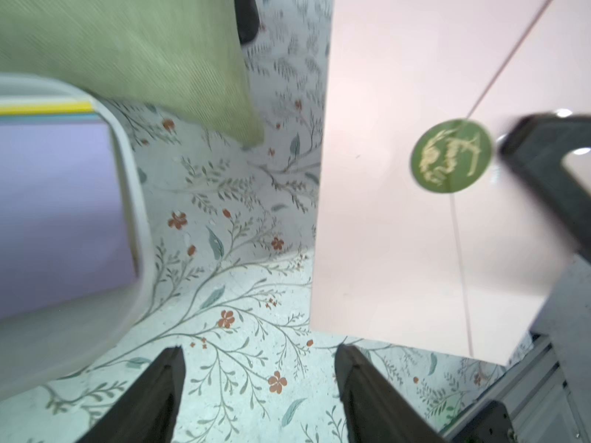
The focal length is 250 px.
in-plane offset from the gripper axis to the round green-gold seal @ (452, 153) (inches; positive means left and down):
[-2.8, -2.6]
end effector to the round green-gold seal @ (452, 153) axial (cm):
3.3
